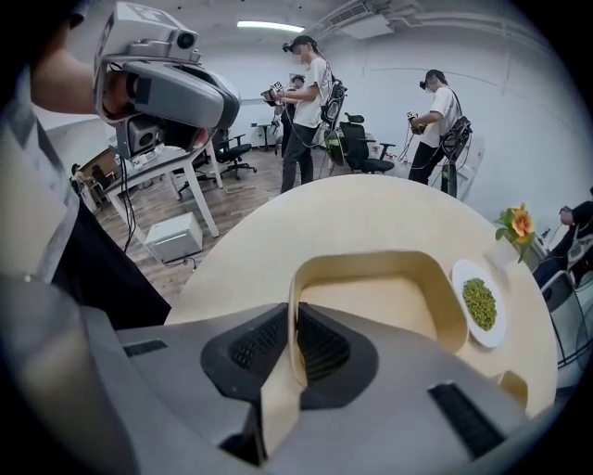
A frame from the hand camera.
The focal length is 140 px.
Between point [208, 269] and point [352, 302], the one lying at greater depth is point [208, 269].
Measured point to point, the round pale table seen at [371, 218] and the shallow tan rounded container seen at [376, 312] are 173 millimetres apart.
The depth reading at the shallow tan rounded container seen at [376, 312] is 131 millimetres.
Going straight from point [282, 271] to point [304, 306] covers 74 millimetres.
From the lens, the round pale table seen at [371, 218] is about 246 millimetres away.
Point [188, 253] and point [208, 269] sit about 1201 millimetres from each other.
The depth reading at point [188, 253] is 1043 millimetres.
